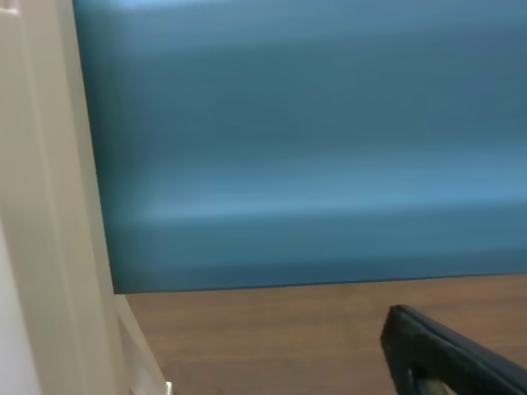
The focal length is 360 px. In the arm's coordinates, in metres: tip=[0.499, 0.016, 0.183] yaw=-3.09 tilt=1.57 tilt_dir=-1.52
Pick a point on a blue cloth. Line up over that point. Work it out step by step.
Blue cloth: at (329, 133)
Going straight down, the gripper lands at: (215, 310)
Gap right in the picture: about 0.029 m
Gap up in the picture: about 0.001 m
Picture right, in the arm's axes = (cos(yaw), sin(yaw)) = (cos(-3.09), sin(-3.09)) = (-0.999, -0.052)
Picture up, in the arm's axes = (-sin(yaw), cos(yaw)) = (0.052, -0.999)
Move = gap right * picture right + gap up * picture up = 0.029 * (-0.999, -0.052) + 0.001 * (0.052, -0.999) = (-0.029, -0.003) m
Target = tip + move = (0.499, 0.016) + (-0.029, -0.003) = (0.470, 0.013) m
Length of the move = sqrt((-0.029)^2 + (-0.003)^2) = 0.029 m
Lined up before moving (within 0.02 m)? 0.029 >= 0.02, so no
